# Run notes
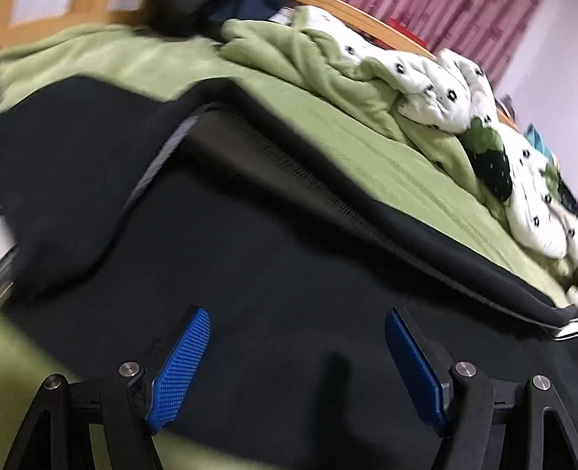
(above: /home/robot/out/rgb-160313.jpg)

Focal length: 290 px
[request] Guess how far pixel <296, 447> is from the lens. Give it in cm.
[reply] around 9.8 cm
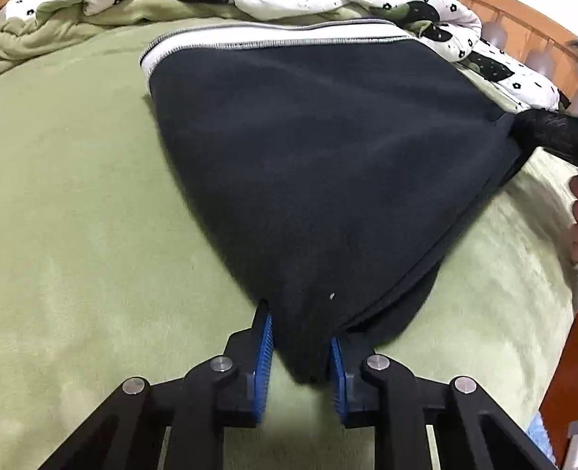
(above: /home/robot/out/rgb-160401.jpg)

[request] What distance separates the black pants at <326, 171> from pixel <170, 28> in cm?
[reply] around 54.5 cm
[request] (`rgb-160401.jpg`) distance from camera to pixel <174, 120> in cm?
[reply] around 16.2 cm
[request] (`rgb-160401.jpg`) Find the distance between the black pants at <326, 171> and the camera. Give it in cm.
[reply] around 14.0 cm
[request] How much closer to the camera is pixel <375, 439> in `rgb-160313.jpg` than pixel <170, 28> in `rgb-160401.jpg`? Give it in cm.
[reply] 32.7 cm
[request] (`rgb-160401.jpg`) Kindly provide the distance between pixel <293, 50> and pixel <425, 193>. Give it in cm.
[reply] around 15.3 cm
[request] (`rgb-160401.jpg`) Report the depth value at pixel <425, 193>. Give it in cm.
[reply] around 13.9 cm
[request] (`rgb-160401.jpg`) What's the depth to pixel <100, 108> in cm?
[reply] around 22.2 cm
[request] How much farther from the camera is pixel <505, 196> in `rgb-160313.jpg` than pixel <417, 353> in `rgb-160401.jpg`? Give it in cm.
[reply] 42.9 cm
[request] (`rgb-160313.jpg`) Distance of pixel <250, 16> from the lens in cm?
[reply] around 60.5 cm
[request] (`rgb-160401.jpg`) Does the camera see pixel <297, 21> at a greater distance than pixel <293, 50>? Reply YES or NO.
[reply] YES
